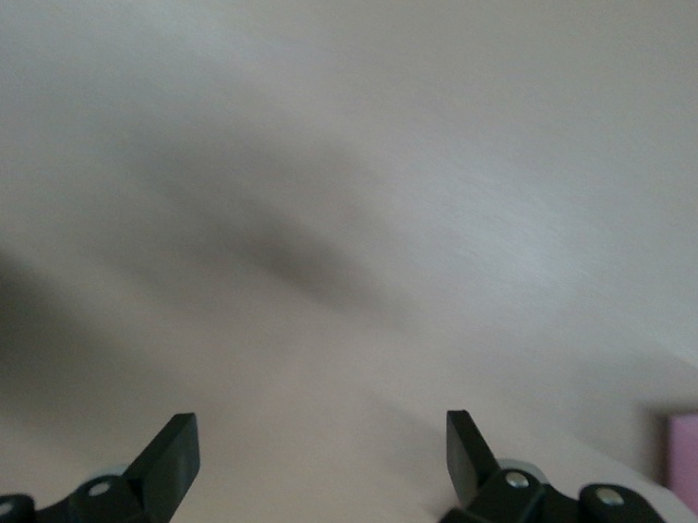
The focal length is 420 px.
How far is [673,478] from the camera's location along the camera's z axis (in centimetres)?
29.8

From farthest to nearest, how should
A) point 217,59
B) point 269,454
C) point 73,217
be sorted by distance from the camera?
point 269,454 → point 73,217 → point 217,59

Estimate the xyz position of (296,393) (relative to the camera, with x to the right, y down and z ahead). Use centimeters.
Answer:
(-3.9, 9.3, 29.9)

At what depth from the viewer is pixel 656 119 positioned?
0.258 m

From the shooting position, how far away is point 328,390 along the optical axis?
0.977ft

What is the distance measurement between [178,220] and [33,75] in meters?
0.127

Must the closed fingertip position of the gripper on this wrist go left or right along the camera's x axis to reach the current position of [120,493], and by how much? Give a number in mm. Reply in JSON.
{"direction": "left", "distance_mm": 45}

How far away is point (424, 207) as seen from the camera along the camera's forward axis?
27.3 centimetres

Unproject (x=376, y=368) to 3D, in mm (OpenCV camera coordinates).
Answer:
(18, 74, 294)

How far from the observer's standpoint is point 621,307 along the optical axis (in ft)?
0.919

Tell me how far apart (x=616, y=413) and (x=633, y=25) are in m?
0.252

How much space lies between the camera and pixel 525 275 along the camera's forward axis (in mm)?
278

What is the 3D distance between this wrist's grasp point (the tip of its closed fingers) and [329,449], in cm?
16.1

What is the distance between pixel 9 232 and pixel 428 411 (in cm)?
31.4

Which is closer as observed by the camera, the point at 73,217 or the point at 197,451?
the point at 197,451

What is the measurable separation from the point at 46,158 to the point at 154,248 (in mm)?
90

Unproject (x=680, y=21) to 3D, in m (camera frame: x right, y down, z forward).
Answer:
(0.194, -0.143, 0.248)

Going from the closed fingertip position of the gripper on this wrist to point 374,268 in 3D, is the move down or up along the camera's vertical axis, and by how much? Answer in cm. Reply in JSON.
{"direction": "up", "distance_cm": 5.6}

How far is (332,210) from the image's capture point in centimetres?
27.5

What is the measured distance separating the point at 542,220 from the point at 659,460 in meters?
0.196

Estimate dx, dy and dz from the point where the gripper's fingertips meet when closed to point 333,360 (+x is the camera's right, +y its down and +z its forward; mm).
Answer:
(-2, 8, 130)

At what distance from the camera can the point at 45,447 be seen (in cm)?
31.3

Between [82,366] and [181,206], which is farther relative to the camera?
[82,366]

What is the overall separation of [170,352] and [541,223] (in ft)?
0.875

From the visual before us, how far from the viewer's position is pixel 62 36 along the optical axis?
26.1 centimetres

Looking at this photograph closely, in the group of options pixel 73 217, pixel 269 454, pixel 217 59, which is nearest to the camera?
pixel 217 59

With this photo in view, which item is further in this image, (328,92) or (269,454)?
(269,454)
